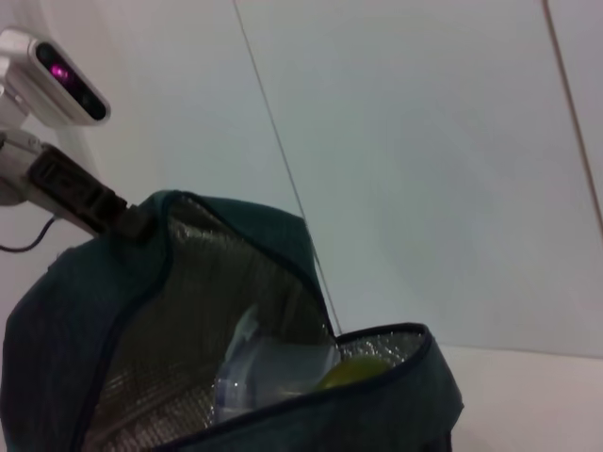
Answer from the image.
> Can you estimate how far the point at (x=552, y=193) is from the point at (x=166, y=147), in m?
~0.622 meters.
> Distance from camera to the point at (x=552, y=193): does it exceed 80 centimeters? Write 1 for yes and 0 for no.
0
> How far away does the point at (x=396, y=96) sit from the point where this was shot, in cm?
~52.2 centimeters.
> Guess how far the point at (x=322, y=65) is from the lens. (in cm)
~58.3 centimeters.
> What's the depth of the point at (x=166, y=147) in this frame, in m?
~0.895 meters.
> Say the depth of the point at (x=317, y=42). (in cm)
~57.9 centimeters.
